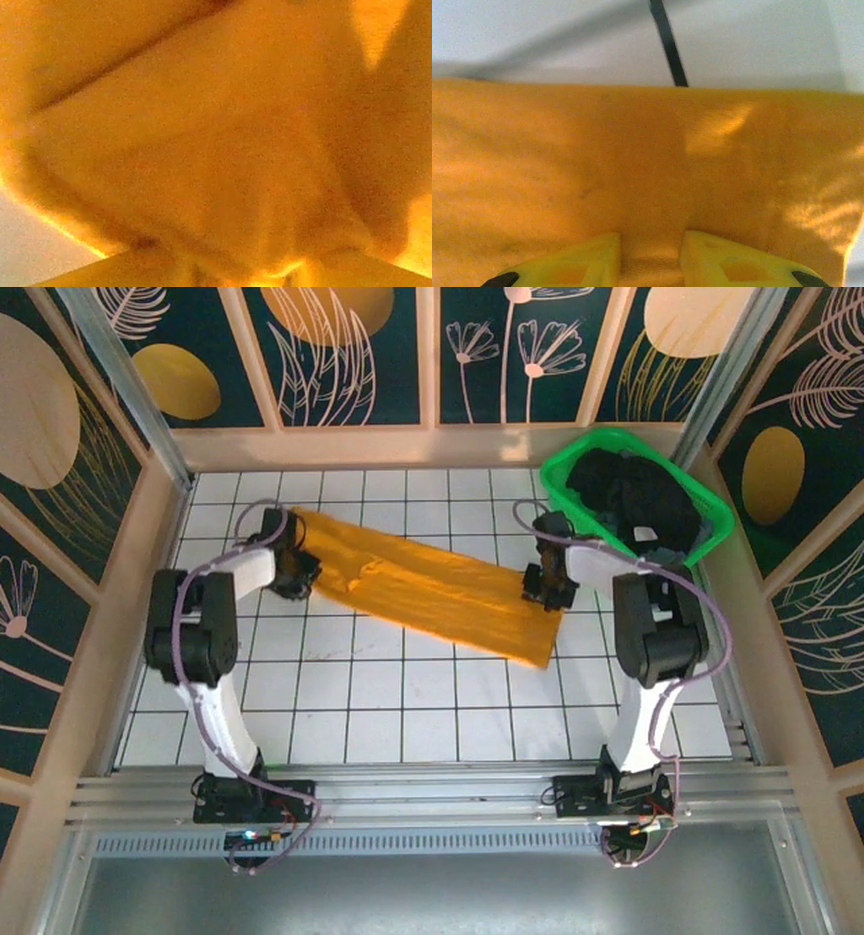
### Shift the hand to face the cloth at 249,23: how much over and up or down?
Right: 0.001 meters / up: 0.042 meters

### Forward gap along the gripper's axis between gripper tips and the cloth at 249,23?
0.012 meters

